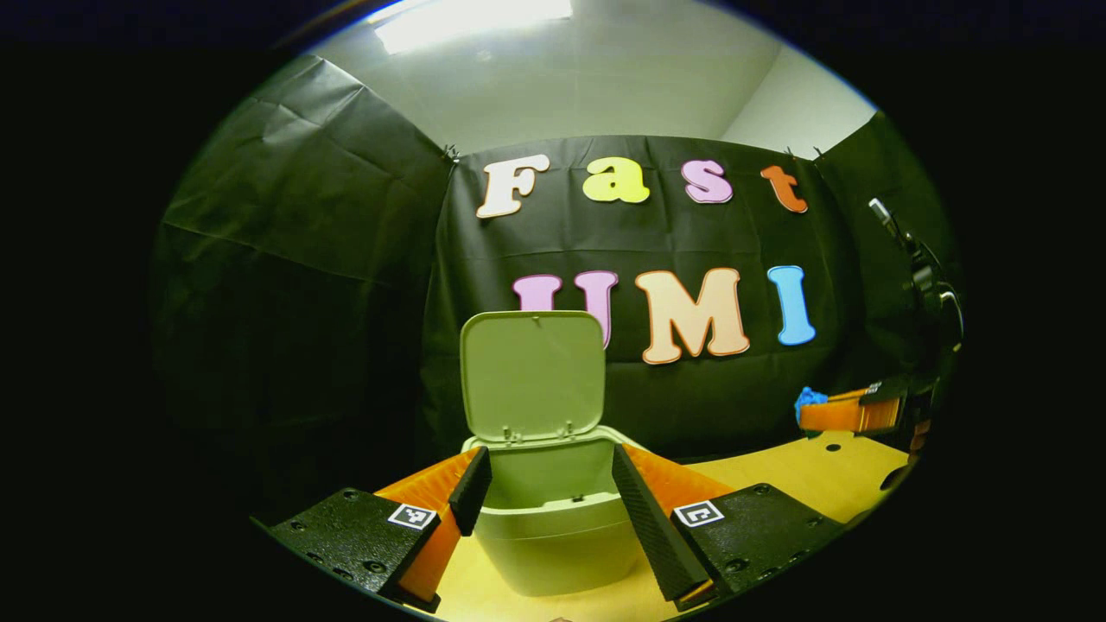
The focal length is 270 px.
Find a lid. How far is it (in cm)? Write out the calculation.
Pixel: (531, 351)
Edge pixels: (462, 377), (604, 372)
Apparent size = sqrt((604 - 462)**2 + (377 - 372)**2) = 142 px
True size ~ 18.9 cm
Depth = focal length * true size / apparent size = 270 * 18.9 / 142 = 35.9 cm
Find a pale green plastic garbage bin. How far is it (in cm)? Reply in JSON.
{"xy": [555, 459], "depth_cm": 34.9}
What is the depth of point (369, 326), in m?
0.611
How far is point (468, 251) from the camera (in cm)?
89.1
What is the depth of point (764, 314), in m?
0.639
